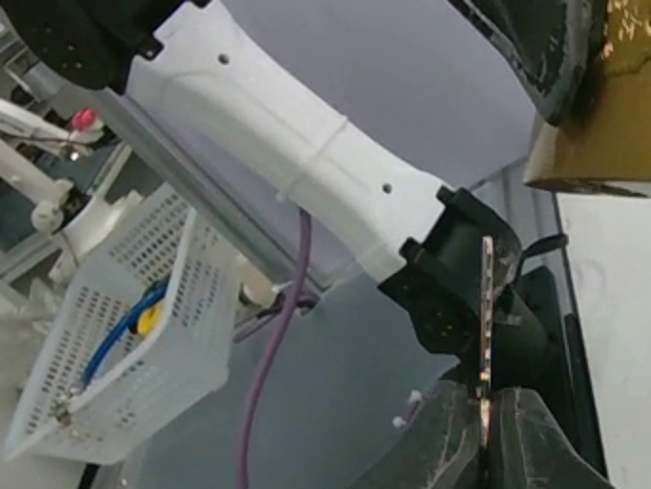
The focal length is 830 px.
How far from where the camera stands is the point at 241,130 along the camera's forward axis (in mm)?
522

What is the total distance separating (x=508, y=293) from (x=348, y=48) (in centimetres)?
31.9

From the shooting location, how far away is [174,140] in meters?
0.842

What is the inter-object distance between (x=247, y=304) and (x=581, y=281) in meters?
0.444

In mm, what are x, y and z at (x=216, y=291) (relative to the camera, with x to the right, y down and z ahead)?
(-110, 51, 927)

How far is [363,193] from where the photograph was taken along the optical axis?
51.8 cm

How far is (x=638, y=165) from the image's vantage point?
0.122m

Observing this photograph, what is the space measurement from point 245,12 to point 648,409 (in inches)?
19.57

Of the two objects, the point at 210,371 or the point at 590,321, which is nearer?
the point at 590,321

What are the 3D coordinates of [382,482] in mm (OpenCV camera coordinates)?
(7, 28, 96)

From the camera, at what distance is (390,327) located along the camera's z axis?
2.565 feet

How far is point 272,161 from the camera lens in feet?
1.735

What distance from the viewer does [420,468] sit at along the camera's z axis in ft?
0.329

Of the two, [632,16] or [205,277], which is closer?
[632,16]

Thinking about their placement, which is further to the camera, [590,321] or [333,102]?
[333,102]

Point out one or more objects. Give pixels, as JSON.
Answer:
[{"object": "key", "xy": [485, 314]}]

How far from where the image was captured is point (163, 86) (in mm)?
514
